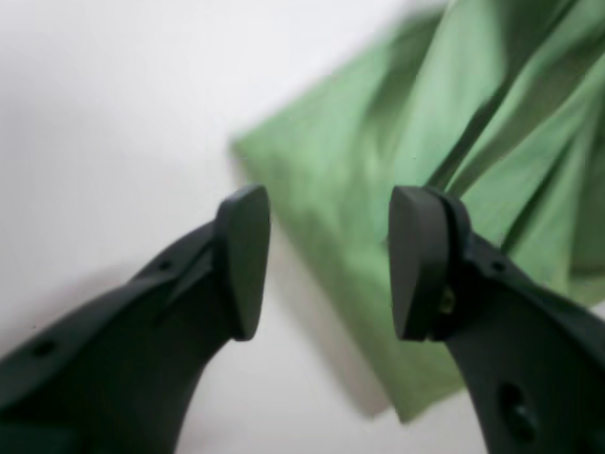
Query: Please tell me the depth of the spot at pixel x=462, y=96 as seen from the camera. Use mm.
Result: 174 millimetres
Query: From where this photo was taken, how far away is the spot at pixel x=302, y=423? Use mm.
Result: 204 millimetres
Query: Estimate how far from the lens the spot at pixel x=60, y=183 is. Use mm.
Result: 206 millimetres
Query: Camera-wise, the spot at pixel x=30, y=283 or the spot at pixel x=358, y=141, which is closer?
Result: the spot at pixel x=358, y=141
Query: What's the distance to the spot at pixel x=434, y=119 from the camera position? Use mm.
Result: 176 millimetres
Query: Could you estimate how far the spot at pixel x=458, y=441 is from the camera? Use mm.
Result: 191 millimetres
